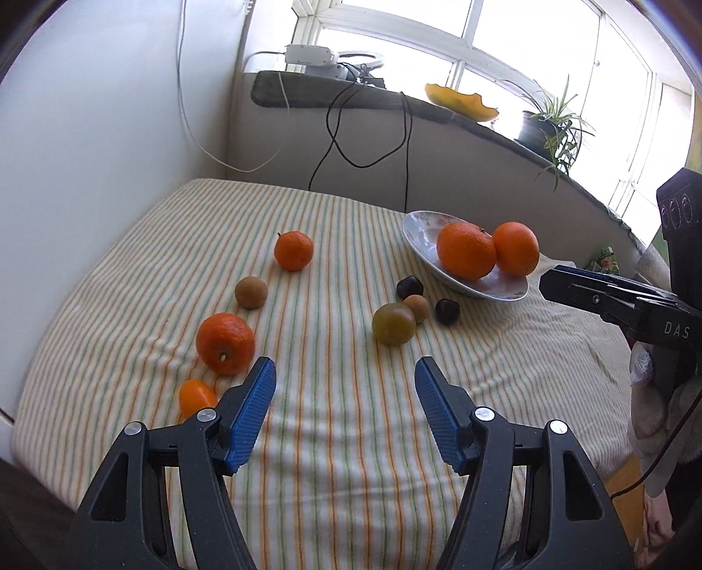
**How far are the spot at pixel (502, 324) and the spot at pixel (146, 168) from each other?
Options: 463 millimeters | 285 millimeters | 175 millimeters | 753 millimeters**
463 millimeters

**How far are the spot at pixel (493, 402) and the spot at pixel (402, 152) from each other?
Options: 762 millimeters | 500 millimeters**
500 millimeters

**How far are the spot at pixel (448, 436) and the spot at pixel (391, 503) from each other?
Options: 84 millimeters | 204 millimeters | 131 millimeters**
84 millimeters

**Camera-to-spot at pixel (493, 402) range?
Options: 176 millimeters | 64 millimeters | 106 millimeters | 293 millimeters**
176 millimeters

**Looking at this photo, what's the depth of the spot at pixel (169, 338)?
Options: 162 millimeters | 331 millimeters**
162 millimeters

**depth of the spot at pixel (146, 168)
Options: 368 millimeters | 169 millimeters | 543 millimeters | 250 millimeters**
250 millimeters

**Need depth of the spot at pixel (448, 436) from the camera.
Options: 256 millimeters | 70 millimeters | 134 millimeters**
70 millimeters

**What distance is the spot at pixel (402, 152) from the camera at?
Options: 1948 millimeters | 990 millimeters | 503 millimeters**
503 millimeters

